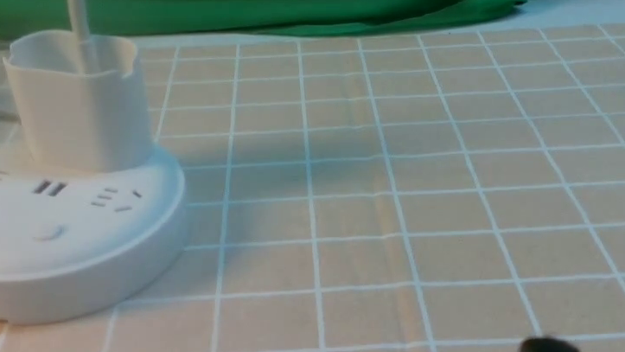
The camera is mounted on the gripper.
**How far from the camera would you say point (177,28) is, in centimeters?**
Around 63.7 centimeters

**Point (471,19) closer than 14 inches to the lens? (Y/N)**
N

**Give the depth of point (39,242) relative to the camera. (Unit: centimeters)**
Around 35.9 centimeters

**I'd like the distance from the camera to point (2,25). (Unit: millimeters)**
Around 628 millimeters

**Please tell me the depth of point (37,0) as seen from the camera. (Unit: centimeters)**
Around 62.8 centimeters

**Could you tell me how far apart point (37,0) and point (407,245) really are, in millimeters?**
Around 391 millimeters

